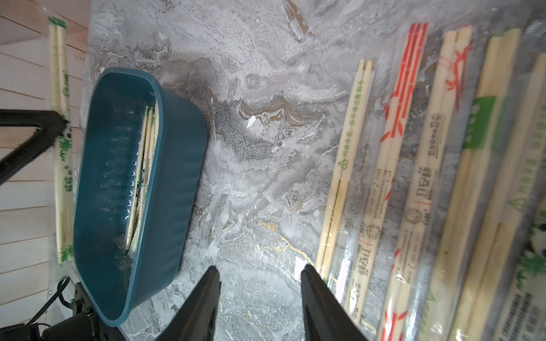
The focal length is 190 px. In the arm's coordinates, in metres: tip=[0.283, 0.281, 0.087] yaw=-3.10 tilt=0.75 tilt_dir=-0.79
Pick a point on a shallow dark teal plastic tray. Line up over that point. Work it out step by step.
Shallow dark teal plastic tray: at (128, 89)
Spot straight below the gripper: (311, 239)
Gap right in the picture ~ -0.216 m
Gap up in the picture ~ 0.149 m
Picture right, in the arm's axes = (cos(yaw), sin(yaw)) = (cos(-3.10), sin(-3.10)) = (-0.999, -0.042)
Picture up, in the arm's axes = (-sin(yaw), cos(yaw)) = (0.042, -0.999)
Move = gap right * picture right + gap up * picture up = -0.216 * (-0.999, -0.042) + 0.149 * (0.042, -0.999) = (0.222, -0.140) m
Goal = tip + move = (0.283, 0.281) + (0.222, -0.140) = (0.505, 0.141) m
Distance to move = sqrt(0.222**2 + (-0.140)**2) = 0.262 m
Already lined up (within 0.02 m)? 0.262 >= 0.02, so no
